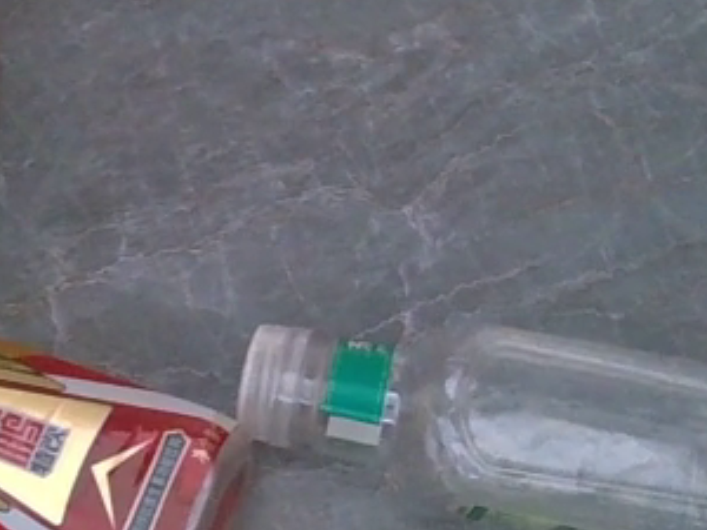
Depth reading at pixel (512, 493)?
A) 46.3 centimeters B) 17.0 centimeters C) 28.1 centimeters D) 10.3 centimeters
C
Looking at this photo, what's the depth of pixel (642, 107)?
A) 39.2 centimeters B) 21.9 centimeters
A
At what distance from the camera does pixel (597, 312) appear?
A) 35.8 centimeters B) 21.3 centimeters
A
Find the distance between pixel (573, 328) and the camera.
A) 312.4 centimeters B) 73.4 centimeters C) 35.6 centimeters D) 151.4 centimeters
C
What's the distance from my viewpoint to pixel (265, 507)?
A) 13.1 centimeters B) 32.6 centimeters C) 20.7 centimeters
B
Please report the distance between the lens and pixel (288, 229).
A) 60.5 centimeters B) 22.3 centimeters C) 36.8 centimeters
C
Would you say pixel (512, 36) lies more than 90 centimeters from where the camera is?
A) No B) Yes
A
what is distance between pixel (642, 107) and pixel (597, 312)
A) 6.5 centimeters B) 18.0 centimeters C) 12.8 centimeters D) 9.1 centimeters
D
